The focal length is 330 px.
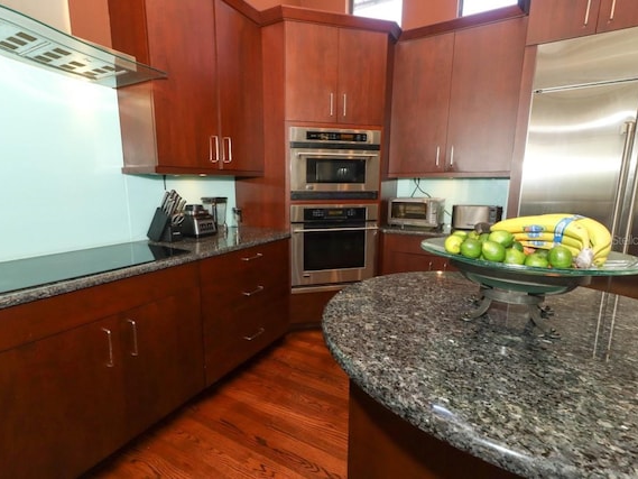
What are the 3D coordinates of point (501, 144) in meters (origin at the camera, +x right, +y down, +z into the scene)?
(1.37, -0.72, 2.52)

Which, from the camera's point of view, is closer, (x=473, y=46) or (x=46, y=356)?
(x=46, y=356)

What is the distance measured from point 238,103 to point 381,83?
115 centimetres

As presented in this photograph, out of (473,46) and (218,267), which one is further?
(473,46)

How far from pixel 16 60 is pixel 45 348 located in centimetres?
130

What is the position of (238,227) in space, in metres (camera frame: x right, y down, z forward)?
(-0.67, -0.10, 2.68)

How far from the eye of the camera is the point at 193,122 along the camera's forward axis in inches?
76.2

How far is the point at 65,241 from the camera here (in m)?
1.69

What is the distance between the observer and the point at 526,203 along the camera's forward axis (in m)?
2.27

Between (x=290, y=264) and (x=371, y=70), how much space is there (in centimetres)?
163

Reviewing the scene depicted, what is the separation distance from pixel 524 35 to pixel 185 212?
2633 mm

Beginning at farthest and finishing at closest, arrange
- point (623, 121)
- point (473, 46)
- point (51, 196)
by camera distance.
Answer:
point (473, 46), point (623, 121), point (51, 196)

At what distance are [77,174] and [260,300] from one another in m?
1.27

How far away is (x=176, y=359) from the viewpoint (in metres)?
1.63

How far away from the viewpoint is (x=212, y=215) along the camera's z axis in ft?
7.55

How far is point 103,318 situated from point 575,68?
2894 mm

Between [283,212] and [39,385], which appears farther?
[283,212]

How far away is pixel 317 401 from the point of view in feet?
6.34

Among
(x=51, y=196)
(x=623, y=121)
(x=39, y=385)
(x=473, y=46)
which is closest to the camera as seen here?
(x=39, y=385)

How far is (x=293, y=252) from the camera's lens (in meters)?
2.55

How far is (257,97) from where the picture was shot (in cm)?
243

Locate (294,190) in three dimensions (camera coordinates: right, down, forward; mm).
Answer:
(-190, -375, 2497)

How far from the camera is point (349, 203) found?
2661 millimetres
